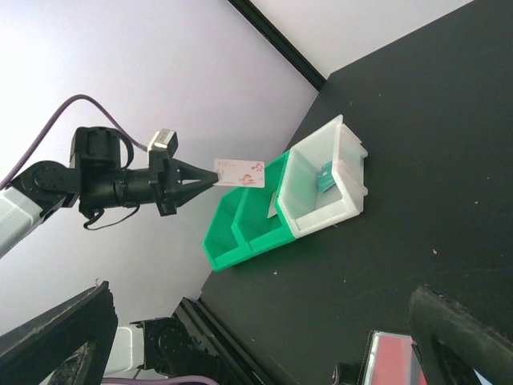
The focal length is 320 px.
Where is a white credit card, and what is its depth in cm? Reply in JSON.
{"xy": [236, 172], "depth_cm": 52.3}
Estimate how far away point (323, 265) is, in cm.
46.3
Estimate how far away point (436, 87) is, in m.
0.500
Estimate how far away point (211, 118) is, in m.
0.809
